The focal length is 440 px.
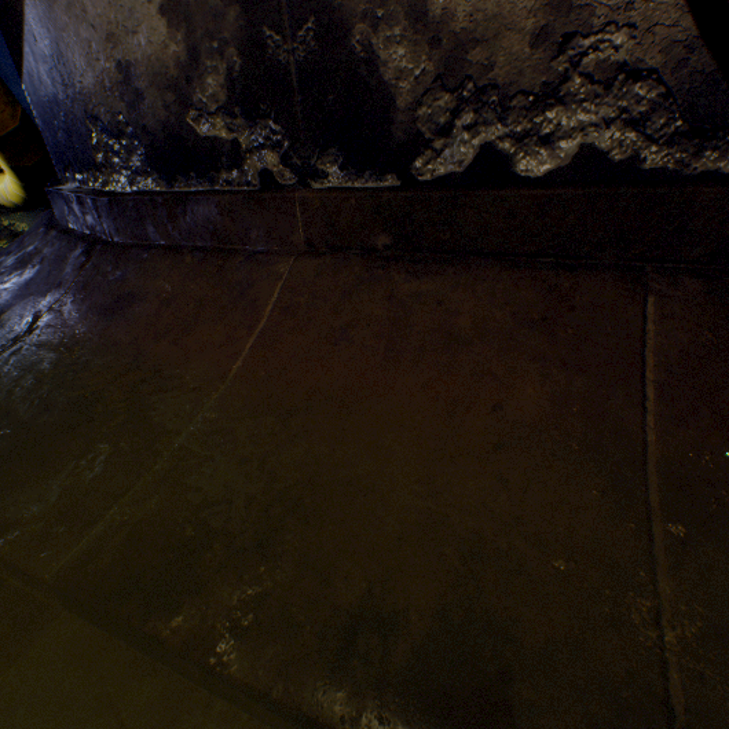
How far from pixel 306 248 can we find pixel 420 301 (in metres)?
0.63

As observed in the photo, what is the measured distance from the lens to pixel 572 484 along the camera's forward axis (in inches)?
42.6

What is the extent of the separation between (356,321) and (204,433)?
0.64 metres

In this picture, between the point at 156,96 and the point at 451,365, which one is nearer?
the point at 451,365

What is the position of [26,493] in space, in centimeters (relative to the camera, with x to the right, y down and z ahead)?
(-98, 37, 124)

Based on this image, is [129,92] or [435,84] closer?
[435,84]

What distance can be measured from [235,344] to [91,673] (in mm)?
1014

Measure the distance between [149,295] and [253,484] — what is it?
119 centimetres

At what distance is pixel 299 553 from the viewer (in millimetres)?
1020

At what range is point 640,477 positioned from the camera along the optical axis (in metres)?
1.08

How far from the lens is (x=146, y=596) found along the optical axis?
3.17 ft

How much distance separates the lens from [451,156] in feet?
5.16

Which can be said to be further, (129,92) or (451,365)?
(129,92)

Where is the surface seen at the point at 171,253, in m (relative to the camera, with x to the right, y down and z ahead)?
(-0.93, -0.53, 2.03)

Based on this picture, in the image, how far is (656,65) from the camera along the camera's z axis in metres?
1.26

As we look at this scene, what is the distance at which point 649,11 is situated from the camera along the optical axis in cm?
120

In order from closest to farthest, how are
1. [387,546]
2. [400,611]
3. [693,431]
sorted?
[400,611], [387,546], [693,431]

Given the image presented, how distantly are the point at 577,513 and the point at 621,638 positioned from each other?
25cm

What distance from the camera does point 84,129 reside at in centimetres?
219

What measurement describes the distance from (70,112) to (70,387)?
5.25 feet

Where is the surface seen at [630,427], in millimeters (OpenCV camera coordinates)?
(667, 155, 1155)

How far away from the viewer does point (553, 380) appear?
128cm

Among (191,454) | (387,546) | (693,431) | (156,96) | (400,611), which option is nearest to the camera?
(400,611)
